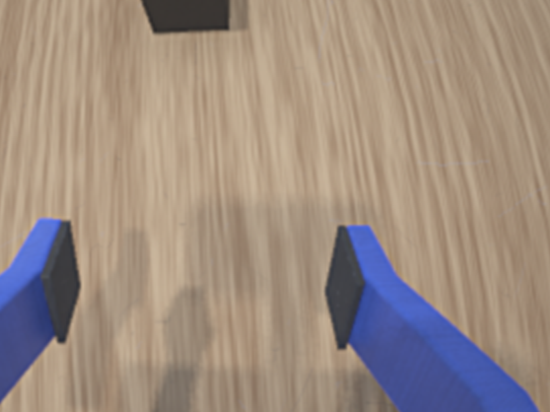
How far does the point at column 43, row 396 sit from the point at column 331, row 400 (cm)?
~11.6 cm
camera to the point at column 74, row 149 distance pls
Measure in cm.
~22.1 cm
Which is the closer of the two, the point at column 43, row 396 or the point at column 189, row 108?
The point at column 43, row 396
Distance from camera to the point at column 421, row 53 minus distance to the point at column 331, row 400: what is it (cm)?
~4.6 cm
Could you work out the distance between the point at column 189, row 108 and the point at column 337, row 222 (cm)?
~8.1 cm
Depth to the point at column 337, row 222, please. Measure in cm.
~21.1 cm
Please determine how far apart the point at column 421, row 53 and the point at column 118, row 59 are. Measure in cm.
~14.3 cm
